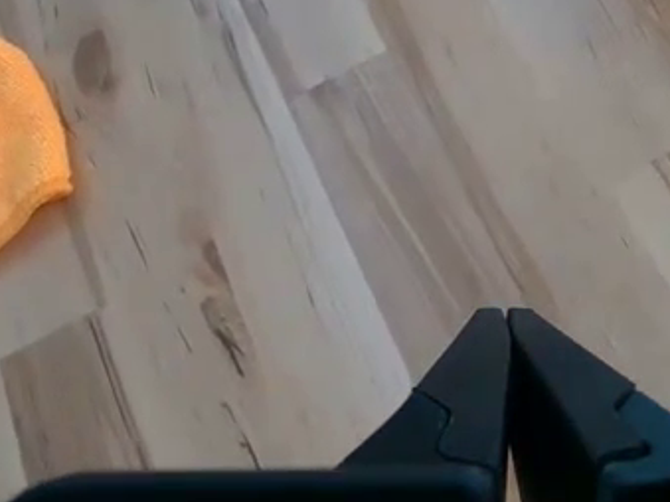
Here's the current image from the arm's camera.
depth of the point at <546, 291>	8.0 inches.
sensor-to-point at <42, 372> distance	9.8 inches.
the point at <109, 251> ↔ the point at <42, 372> distance	1.9 inches.
the point at <285, 212> depth value	9.4 inches.
